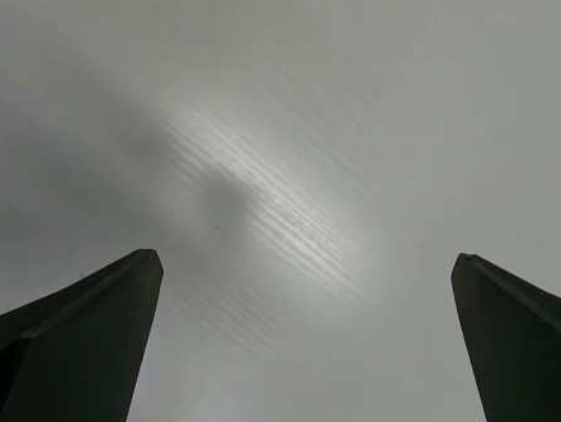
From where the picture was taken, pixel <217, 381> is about 0.309 meters away.
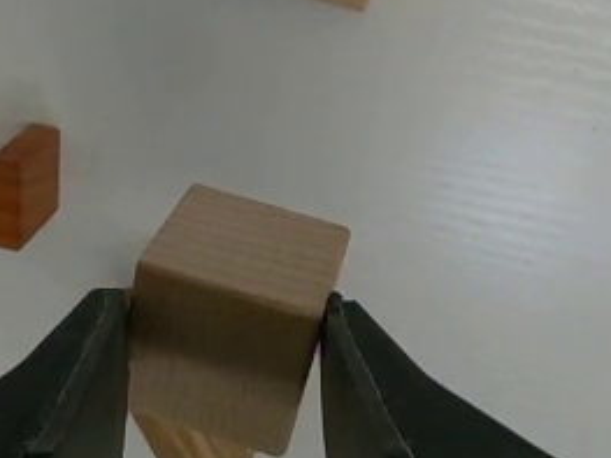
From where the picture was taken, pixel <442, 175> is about 0.266 meters away.
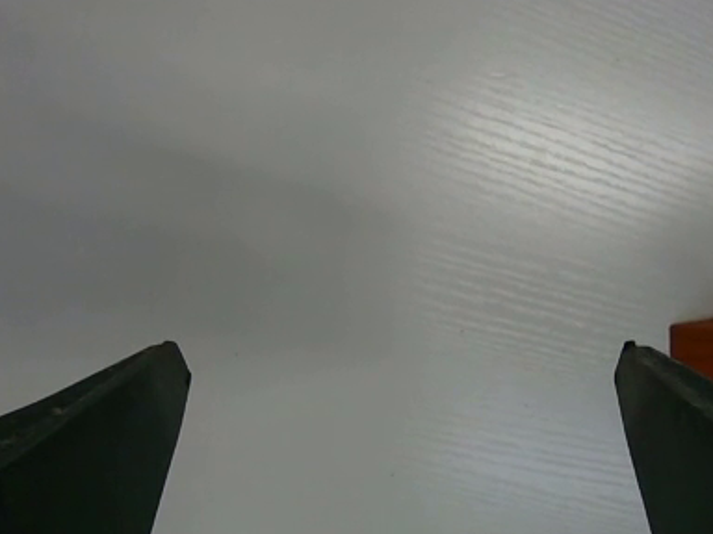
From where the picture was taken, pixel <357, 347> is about 0.298 meters away.
